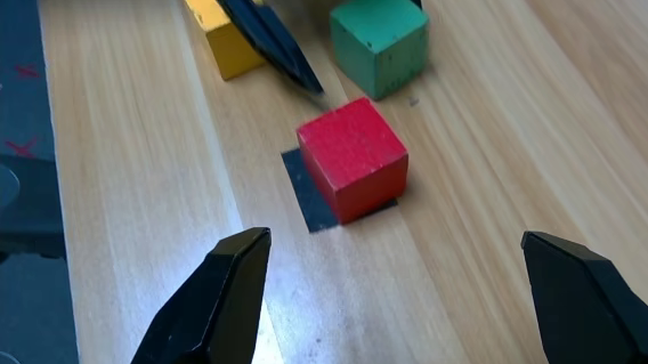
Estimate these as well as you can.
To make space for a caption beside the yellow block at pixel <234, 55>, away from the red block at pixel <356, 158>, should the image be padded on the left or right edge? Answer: left
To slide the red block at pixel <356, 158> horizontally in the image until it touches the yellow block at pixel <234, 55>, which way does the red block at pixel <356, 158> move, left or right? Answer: left
